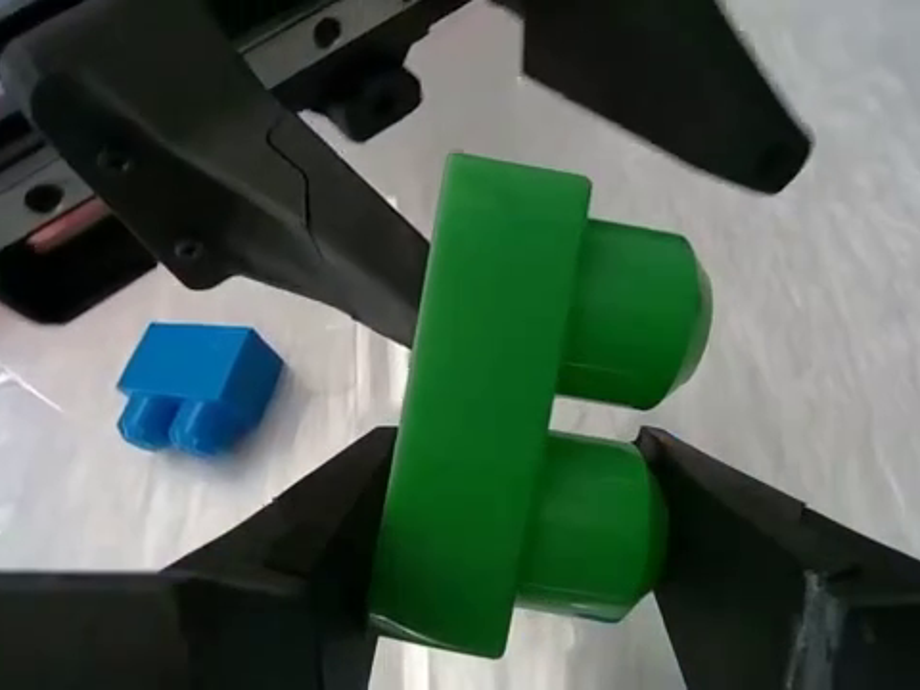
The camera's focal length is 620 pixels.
To help a person at the camera spot the small green studded plastic brick seen at (568, 296), should I tell them it's right or left of the blue block seen at (200, 374)?

right

Suppose a cable pulls the blue block seen at (200, 374) and the small green studded plastic brick seen at (568, 296) toward the lens at the same speed. Does the small green studded plastic brick seen at (568, 296) arrive first?

yes

If the arm picks up objects in order from the right of the image to the left, which does it grab first, the blue block seen at (200, 374) or the small green studded plastic brick seen at (568, 296)?

the small green studded plastic brick

